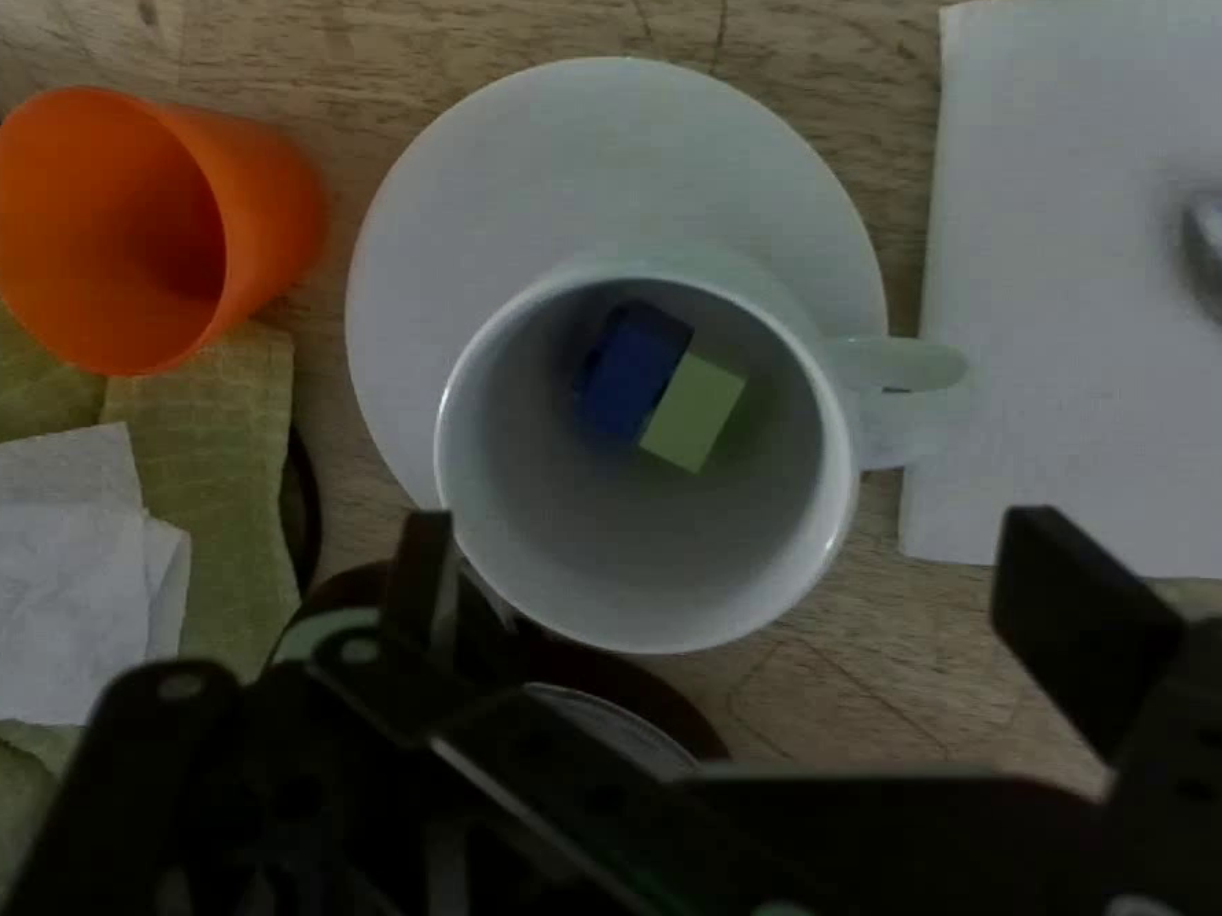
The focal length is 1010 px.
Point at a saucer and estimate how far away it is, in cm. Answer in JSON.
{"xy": [503, 188], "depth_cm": 31.2}
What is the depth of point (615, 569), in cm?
25.9
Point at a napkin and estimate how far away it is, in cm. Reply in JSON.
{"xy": [1081, 451], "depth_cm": 30.5}
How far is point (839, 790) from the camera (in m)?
0.095
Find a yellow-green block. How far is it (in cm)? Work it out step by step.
Location: (691, 412)
Edges: (666, 462), (717, 366)
Size in the image = √((717 − 666)² + (462 − 366)²) = 109 px
Physical size ≈ 3.1 cm
Depth = focal length × physical size / size in the image = 1010 × 3.1 / 109 = 28.7 cm
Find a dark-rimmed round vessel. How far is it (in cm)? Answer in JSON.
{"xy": [661, 703], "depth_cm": 34.9}
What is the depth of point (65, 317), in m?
0.294
